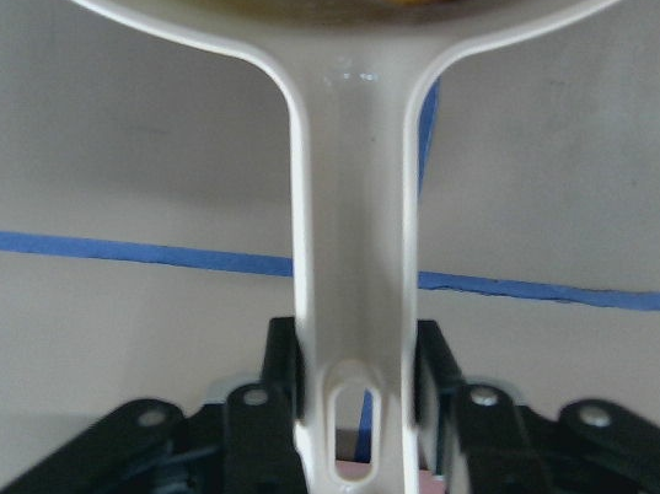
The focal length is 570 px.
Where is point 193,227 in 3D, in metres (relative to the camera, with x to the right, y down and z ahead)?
(-0.060, -0.008, 0.248)

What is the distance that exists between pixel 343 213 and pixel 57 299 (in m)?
0.178

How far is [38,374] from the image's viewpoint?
0.269 meters

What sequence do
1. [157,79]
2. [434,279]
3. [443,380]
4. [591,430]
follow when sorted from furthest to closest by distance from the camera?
[434,279]
[157,79]
[443,380]
[591,430]

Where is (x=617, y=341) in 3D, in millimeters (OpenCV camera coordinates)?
(135, 44, 274)

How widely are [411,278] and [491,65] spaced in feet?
0.431

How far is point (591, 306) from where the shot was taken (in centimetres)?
26.7

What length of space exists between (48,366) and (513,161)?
0.233 metres

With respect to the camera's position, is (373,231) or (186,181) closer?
(373,231)

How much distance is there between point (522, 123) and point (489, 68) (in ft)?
0.090

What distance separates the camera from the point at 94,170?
239 mm

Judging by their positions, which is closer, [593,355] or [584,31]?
[584,31]

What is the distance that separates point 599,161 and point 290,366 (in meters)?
0.183

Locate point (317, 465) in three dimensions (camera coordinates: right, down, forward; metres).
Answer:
(-0.003, 0.055, 0.146)

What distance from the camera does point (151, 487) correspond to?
9.7 cm

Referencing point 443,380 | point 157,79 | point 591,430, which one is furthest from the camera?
point 157,79

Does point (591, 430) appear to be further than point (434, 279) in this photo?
No

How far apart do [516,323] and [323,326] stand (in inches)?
6.19

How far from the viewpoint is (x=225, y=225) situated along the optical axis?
0.249 metres

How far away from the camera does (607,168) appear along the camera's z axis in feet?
0.810

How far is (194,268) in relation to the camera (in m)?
0.255

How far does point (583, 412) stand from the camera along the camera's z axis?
0.340ft

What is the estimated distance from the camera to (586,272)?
0.859ft
